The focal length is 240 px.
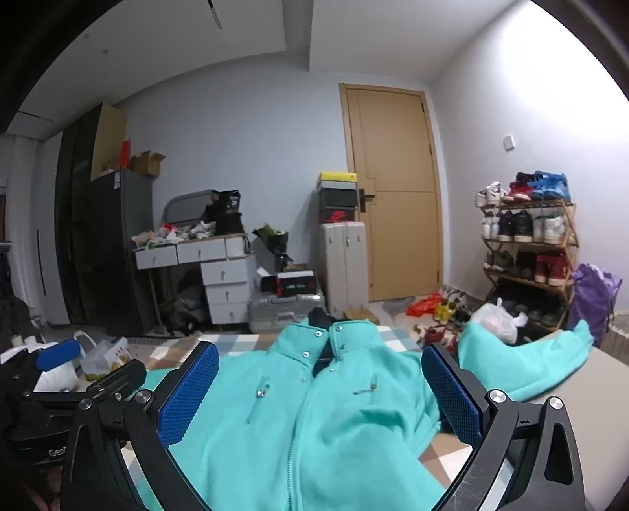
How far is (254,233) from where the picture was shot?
1.760m

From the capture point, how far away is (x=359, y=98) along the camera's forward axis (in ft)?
5.893

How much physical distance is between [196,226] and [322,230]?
0.939 metres

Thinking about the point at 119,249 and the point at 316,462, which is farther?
the point at 119,249

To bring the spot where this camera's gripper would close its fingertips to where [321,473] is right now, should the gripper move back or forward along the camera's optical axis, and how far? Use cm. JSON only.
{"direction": "forward", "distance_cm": 7.9}

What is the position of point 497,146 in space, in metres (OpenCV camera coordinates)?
(1.215, -0.871, 1.176)

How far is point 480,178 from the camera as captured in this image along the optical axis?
146.1cm

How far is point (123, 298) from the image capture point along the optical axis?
1.444 m

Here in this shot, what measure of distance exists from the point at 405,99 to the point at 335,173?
4.257 feet

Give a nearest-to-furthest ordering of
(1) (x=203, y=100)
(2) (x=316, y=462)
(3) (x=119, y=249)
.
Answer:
1. (2) (x=316, y=462)
2. (3) (x=119, y=249)
3. (1) (x=203, y=100)

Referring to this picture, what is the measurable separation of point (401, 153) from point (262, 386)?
2.150 metres

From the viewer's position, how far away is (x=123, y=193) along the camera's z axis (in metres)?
1.318

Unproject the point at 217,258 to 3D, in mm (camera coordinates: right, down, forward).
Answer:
(-691, -93, 1508)

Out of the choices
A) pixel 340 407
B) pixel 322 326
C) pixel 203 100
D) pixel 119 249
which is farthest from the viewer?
pixel 203 100

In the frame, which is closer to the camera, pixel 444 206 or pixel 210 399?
pixel 210 399

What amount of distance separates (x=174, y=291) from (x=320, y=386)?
6.590 feet

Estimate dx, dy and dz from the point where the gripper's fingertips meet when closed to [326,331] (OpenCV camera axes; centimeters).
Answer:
(0.8, 9.2, 38.4)

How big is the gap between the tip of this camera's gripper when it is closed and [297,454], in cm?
22.3

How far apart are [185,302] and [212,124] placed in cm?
155.4

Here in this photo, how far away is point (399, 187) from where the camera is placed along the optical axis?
1970 millimetres

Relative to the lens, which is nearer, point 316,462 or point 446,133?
point 316,462

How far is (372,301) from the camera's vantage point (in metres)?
2.122

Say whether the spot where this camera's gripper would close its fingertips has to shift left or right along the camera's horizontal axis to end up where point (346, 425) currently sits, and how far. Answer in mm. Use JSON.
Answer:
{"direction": "right", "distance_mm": 32}

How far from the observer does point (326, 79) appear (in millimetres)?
1737

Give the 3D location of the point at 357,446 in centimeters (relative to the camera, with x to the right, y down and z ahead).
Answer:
(4.2, 21.0, 23.5)

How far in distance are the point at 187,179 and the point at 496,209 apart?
2339mm

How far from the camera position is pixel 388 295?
213.3 centimetres
